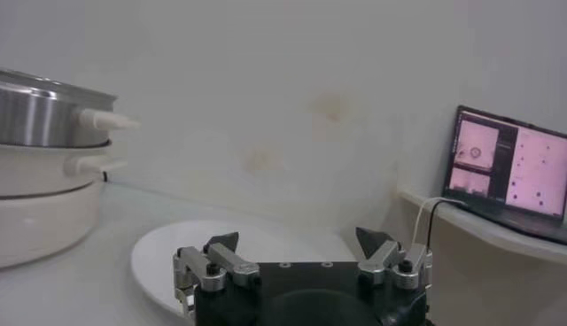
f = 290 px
The depth gap between the point at (475, 279) and the farther point at (369, 64) is 19 cm.
The point at (552, 86) is at a depth of 81 cm.
The segment joining the point at (228, 135) and the point at (198, 133) has a length of 7 cm.
In camera coordinates, the point at (318, 246) has a depth of 66 cm.
The Euclidean distance from the point at (294, 143) to the point at (369, 64) measures 28 cm.
The point at (228, 135) is at a depth of 75 cm.
